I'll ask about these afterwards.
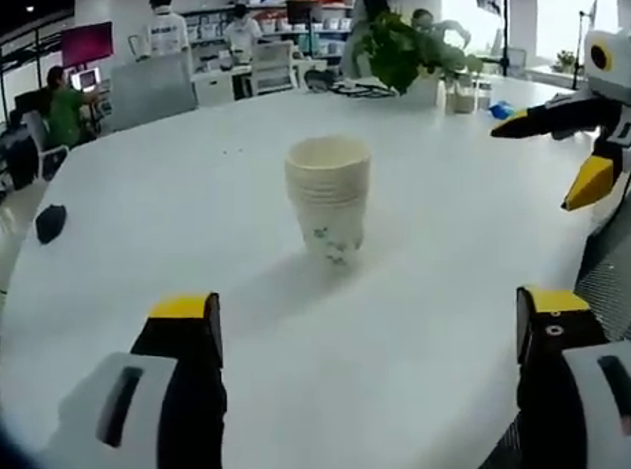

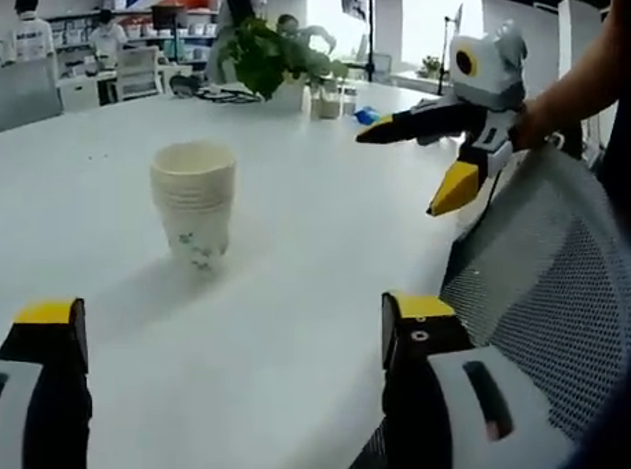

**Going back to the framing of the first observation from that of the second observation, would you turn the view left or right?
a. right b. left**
b

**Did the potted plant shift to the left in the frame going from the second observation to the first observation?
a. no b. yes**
a

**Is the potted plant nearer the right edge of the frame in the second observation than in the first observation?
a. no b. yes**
a

